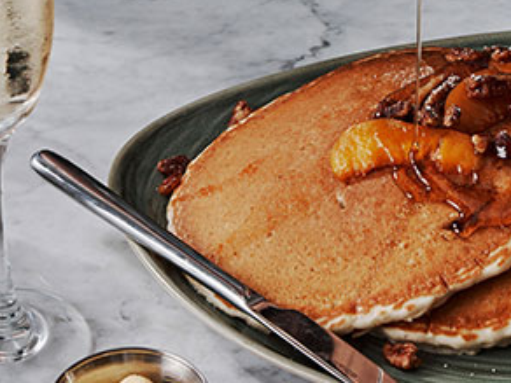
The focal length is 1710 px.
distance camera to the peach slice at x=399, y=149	70 cm
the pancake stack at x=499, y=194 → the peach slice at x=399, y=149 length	5 cm
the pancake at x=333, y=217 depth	69 cm
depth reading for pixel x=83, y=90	82 cm
